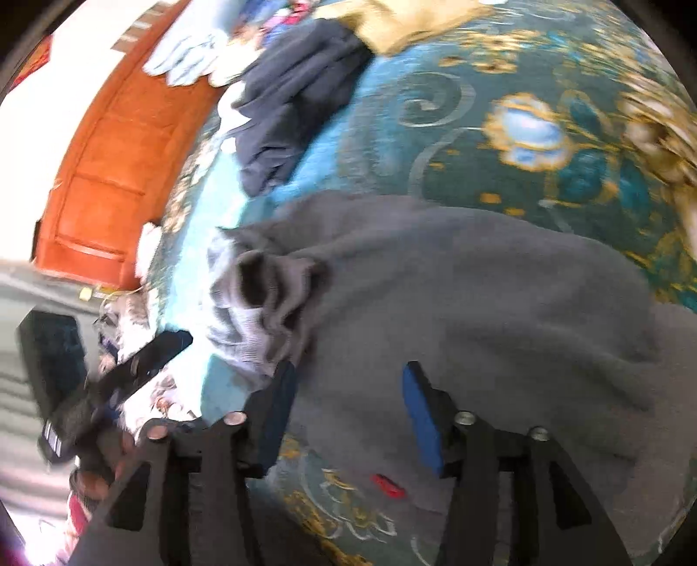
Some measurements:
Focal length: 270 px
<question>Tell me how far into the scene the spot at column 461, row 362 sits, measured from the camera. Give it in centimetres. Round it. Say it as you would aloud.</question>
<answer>twelve centimetres</answer>
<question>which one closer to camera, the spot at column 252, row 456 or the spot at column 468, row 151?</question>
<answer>the spot at column 252, row 456</answer>
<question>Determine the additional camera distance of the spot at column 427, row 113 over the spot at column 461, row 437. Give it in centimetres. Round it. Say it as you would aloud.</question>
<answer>thirteen centimetres</answer>
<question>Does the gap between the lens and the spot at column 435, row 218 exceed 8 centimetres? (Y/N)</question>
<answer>Y</answer>
